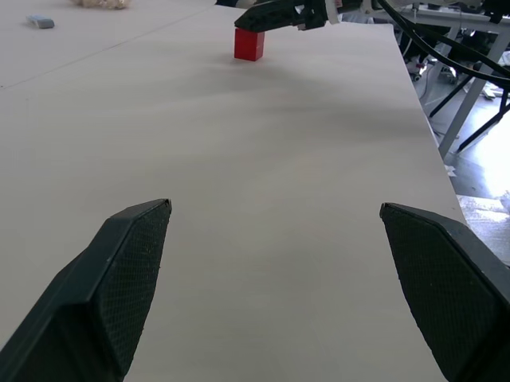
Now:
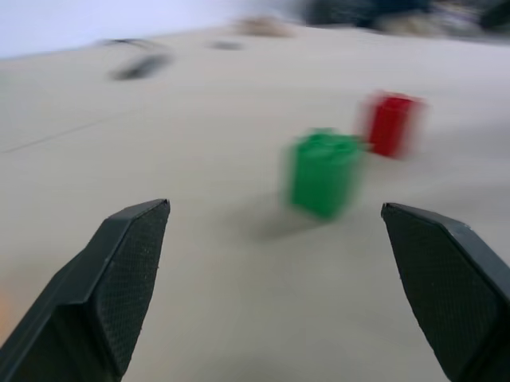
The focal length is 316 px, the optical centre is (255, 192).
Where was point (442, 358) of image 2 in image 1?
on the gripper
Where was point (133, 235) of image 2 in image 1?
on the gripper
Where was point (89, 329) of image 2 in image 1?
on the gripper
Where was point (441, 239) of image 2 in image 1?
on the gripper
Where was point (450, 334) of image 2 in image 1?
on the gripper
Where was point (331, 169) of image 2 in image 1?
hidden
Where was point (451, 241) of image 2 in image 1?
on the gripper
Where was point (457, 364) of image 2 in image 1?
on the gripper
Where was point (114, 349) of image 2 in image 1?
on the gripper
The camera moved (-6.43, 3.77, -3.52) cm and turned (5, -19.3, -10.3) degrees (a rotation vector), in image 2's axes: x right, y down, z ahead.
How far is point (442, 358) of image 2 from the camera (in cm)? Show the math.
Same point in image 1: it moves with the camera, so can't triangulate
Depth ≈ 7.1 cm
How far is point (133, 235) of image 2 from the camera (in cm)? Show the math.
Same point in image 1: it moves with the camera, so can't triangulate
Depth ≈ 7.3 cm
